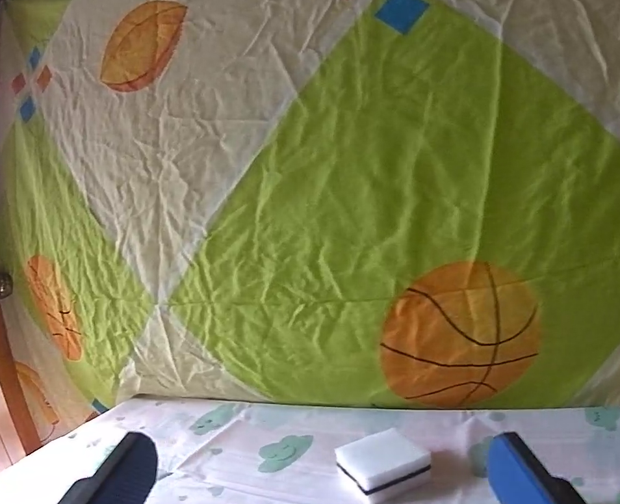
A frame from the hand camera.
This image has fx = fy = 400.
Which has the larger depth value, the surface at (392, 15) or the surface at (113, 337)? I'd go with the surface at (113, 337).
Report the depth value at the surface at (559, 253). It's about 27.7 cm away.
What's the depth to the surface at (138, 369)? Its depth is about 46.8 cm.
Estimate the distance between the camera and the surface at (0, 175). Looks like 54.4 cm.
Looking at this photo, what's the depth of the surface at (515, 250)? I'd say 29.0 cm.
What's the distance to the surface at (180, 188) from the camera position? Close to 39.7 cm.
